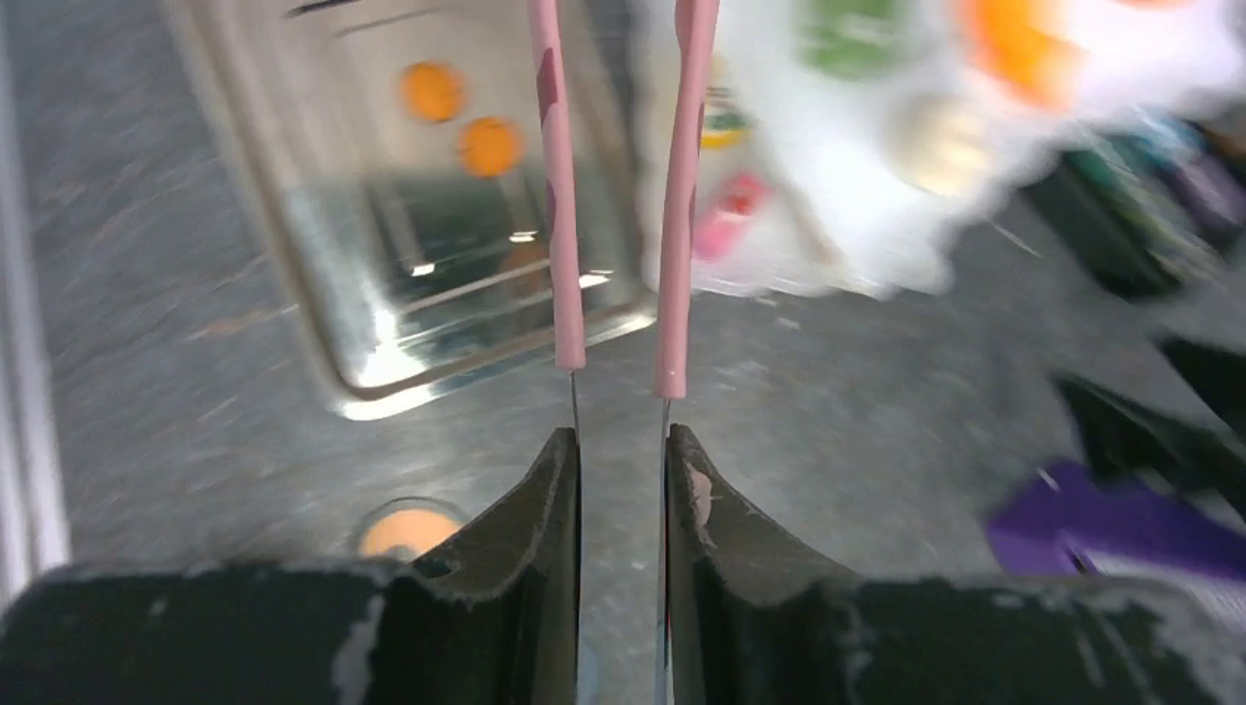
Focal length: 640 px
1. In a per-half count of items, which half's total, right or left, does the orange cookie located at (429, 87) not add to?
right
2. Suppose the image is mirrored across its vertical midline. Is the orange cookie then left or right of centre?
right
